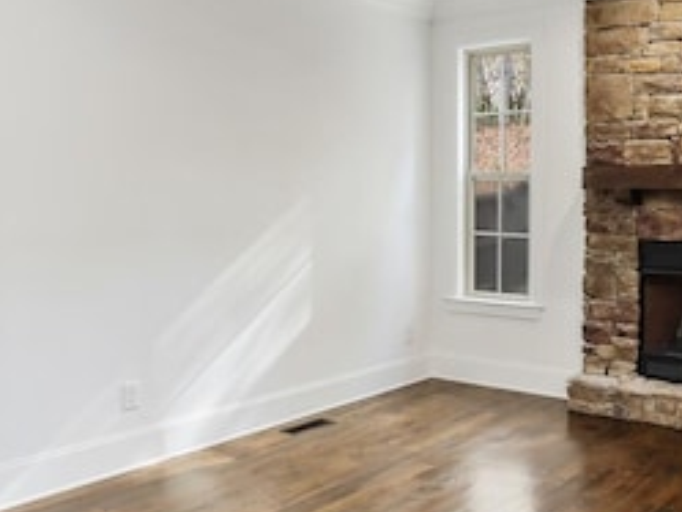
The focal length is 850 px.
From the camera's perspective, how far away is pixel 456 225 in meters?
6.01

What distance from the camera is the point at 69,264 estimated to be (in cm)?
407

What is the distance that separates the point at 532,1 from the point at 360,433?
2988mm

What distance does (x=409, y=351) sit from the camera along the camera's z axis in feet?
19.7

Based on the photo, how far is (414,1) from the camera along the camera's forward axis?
19.1 ft

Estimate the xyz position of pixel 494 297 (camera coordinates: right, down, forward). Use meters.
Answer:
(1.10, 0.29, 5.87)

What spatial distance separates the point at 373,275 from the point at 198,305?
145 centimetres

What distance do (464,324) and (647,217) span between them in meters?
1.57

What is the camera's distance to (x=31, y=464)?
397 cm

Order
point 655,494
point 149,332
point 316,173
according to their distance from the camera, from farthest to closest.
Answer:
1. point 316,173
2. point 149,332
3. point 655,494

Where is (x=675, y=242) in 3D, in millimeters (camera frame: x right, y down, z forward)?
(2035, -82, 4905)

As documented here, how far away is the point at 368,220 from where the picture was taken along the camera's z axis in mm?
5649

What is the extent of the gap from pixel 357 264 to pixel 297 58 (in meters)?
1.38

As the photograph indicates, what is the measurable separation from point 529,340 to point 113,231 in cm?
280

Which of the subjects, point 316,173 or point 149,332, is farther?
point 316,173

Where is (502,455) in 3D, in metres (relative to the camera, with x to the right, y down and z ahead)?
(0.84, 1.01, 4.28)

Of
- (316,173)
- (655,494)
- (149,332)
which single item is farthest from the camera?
(316,173)

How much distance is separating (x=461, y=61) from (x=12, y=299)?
11.3 ft

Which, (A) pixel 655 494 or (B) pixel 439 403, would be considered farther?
(B) pixel 439 403

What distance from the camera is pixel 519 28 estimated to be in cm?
555

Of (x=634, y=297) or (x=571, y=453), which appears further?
(x=634, y=297)

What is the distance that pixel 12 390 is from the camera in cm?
390

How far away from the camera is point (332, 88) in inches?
211
